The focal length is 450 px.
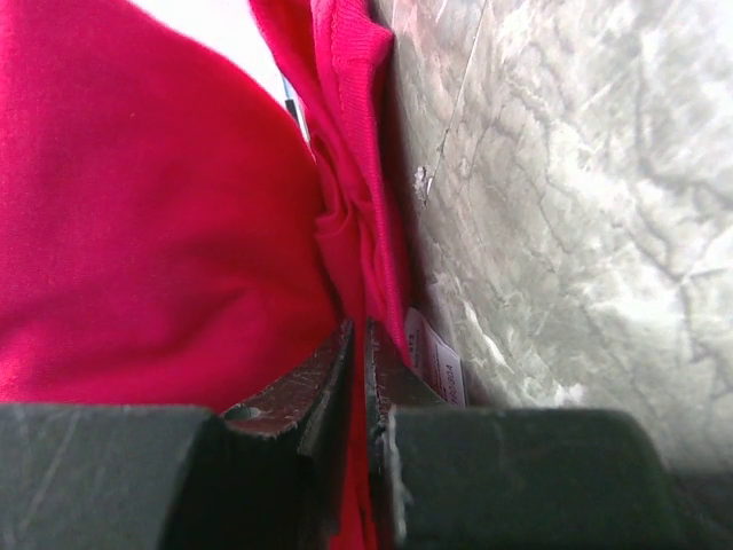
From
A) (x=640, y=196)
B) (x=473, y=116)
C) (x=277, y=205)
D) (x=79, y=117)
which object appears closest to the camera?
(x=640, y=196)

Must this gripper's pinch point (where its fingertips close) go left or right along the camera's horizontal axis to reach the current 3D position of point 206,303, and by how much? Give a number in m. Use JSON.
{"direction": "left", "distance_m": 0.042}

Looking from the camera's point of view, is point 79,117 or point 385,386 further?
point 79,117

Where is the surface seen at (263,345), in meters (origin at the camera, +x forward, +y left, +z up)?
(0.127, 0.031, -0.020)

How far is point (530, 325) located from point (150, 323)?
0.098 metres

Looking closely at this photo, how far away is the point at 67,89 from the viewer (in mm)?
112

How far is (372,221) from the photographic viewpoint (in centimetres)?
12.8

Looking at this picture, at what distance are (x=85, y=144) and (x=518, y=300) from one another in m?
0.113

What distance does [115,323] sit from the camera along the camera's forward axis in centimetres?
11.7

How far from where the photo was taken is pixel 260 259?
0.443ft

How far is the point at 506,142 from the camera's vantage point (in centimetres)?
6.6

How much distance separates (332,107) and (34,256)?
0.085 m

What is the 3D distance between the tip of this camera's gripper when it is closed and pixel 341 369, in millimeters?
48

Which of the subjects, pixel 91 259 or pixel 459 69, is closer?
pixel 459 69

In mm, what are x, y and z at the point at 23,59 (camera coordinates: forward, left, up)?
(111, 88, 53)

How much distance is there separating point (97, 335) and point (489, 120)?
10.8 cm

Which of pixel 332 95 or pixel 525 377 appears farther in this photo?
pixel 332 95

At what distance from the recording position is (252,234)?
136mm

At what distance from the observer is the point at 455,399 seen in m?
0.122

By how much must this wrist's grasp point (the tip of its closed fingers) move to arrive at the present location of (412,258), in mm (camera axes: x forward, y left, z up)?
(-13, -17, 23)

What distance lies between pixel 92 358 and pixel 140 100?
0.069m

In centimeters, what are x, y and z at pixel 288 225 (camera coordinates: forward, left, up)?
(14.4, 2.8, 1.5)

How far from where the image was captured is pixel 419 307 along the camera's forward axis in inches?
5.53

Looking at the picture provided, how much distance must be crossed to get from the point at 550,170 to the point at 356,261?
0.089 metres

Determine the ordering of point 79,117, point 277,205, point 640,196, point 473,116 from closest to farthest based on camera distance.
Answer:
point 640,196
point 473,116
point 79,117
point 277,205

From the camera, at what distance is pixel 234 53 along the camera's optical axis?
672mm
